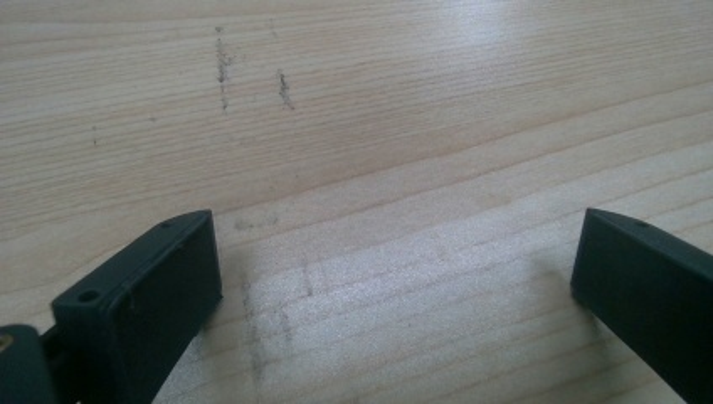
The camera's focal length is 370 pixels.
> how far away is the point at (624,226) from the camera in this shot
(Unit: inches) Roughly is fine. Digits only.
3
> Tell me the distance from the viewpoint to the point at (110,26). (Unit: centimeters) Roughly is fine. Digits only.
14
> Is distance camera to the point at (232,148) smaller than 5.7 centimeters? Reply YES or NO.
NO
